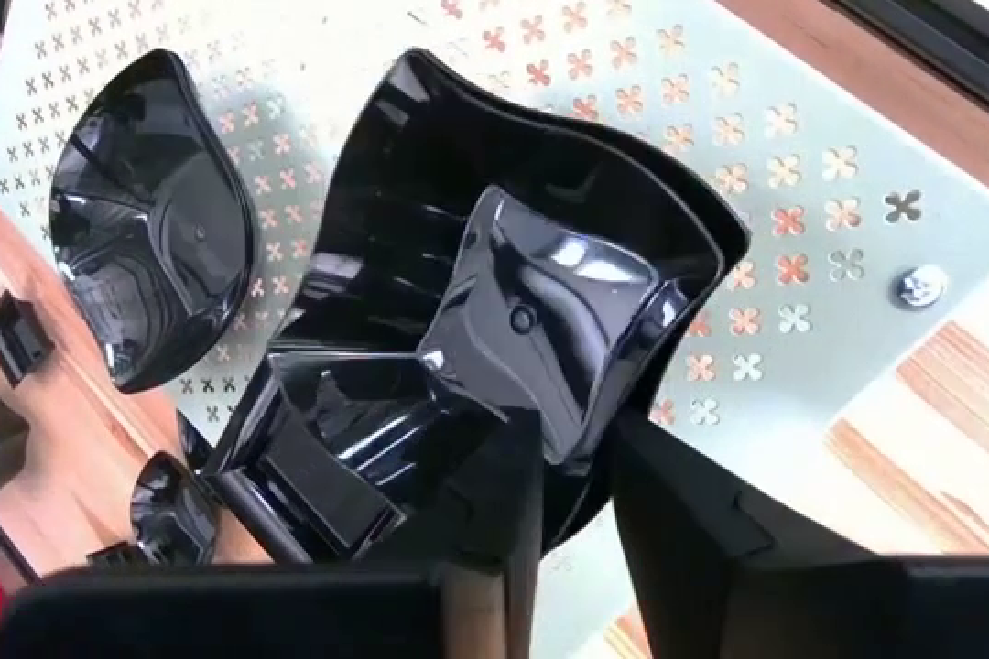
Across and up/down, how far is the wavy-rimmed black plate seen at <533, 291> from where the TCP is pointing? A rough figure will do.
Translate 0.01 m left and 0.02 m up.
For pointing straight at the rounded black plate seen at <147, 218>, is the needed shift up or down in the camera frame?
Move up in the image.
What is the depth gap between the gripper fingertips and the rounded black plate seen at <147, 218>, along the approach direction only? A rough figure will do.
0.09 m ahead.
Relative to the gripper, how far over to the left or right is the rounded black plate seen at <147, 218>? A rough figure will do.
Best guess: 0.13 m left.
